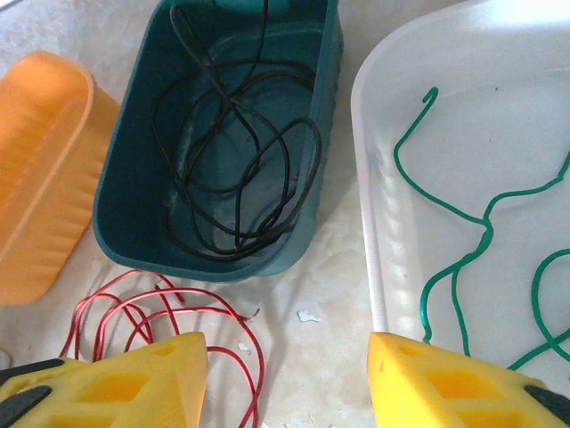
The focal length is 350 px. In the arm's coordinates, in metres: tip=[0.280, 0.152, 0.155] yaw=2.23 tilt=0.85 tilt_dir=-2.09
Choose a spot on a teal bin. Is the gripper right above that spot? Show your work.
Teal bin: at (126, 205)
Spot straight below the gripper: (377, 339)
Error right in the picture: about -0.173 m
Error up in the picture: about 0.097 m
Picture right, in the arm's axes = (cos(yaw), sin(yaw)) = (cos(2.23), sin(2.23)) = (-0.612, 0.790)
Picture up, in the arm's axes = (-sin(yaw), cos(yaw)) = (-0.790, -0.612)
Move = error right * picture right + error up * picture up = -0.173 * (-0.612, 0.790) + 0.097 * (-0.790, -0.612) = (0.029, -0.196) m
Target = tip + move = (0.280, 0.152) + (0.029, -0.196) = (0.309, -0.044) m
Length of the move = sqrt(0.029^2 + (-0.196)^2) = 0.198 m
Lined up (within 0.02 m)? 0.198 >= 0.02, so no
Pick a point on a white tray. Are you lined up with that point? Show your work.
White tray: at (392, 205)
Spot straight below the gripper: (377, 339)
Error right in the picture: about 0.017 m
Error up in the picture: about 0.083 m
Picture right, in the arm's axes = (cos(yaw), sin(yaw)) = (cos(2.23), sin(2.23)) = (-0.612, 0.790)
Picture up, in the arm's axes = (-sin(yaw), cos(yaw)) = (-0.790, -0.612)
Move = error right * picture right + error up * picture up = 0.017 * (-0.612, 0.790) + 0.083 * (-0.790, -0.612) = (-0.076, -0.037) m
Target = tip + move = (0.280, 0.152) + (-0.076, -0.037) = (0.204, 0.115) m
Length of the move = sqrt((-0.076)^2 + (-0.037)^2) = 0.085 m
Lined up (within 0.02 m)? 0.085 >= 0.02, so no
